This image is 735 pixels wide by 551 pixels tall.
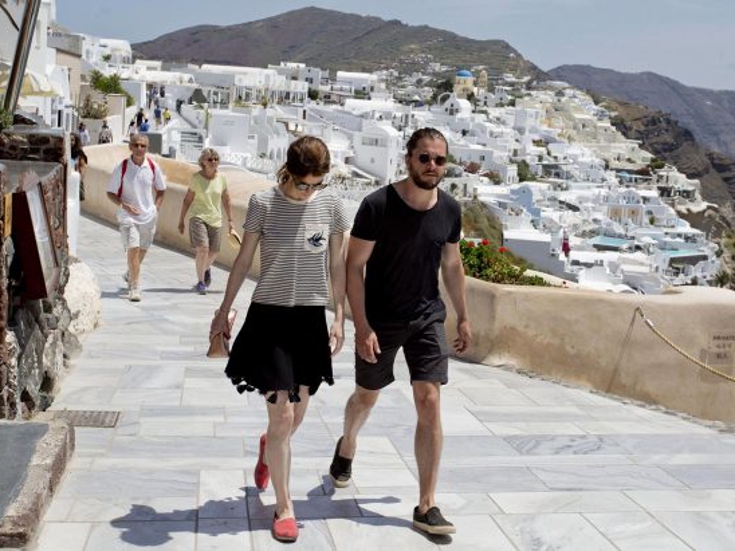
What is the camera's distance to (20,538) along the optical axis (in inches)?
153

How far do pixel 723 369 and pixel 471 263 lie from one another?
2.11 m

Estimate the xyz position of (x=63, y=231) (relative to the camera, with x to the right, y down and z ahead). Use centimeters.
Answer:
(-183, -27, 680)

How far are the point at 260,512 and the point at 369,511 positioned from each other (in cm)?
46

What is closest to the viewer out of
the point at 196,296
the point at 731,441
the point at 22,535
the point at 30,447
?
the point at 22,535

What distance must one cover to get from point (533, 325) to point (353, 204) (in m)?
7.31

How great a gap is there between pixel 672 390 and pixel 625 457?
260 cm

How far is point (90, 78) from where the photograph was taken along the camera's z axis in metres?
63.4

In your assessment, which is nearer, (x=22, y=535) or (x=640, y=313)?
(x=22, y=535)

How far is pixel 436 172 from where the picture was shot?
4.38m

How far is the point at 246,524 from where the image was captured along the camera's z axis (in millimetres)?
4435

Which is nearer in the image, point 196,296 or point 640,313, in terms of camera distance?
point 640,313

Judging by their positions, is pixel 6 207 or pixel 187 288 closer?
pixel 6 207

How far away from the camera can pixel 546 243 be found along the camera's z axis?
75.9 m

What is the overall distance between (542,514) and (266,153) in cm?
7642

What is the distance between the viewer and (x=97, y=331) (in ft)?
28.7

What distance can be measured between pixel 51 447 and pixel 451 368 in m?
3.99

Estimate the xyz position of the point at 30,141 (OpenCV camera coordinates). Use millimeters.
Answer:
(-1924, -766, 6447)

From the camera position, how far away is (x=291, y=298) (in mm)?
4248

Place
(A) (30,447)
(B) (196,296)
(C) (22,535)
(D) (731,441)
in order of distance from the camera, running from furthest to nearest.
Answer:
(B) (196,296)
(D) (731,441)
(A) (30,447)
(C) (22,535)

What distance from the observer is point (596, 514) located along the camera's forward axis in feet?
15.8

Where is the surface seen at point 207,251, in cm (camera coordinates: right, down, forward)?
(-154, -23, 1083)

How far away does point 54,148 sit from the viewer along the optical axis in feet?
21.3
